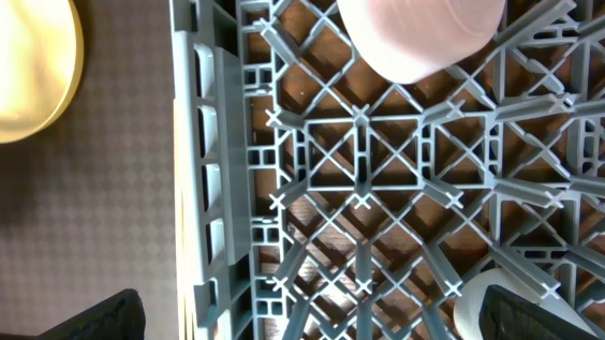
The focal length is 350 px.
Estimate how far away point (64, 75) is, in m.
0.324
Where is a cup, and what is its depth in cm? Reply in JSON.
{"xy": [469, 308], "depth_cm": 26.1}
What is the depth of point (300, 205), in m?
0.305
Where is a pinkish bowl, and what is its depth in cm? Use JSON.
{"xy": [421, 31], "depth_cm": 18.1}
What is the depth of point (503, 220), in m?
0.275
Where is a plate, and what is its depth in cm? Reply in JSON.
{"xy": [18, 64], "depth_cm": 32.9}
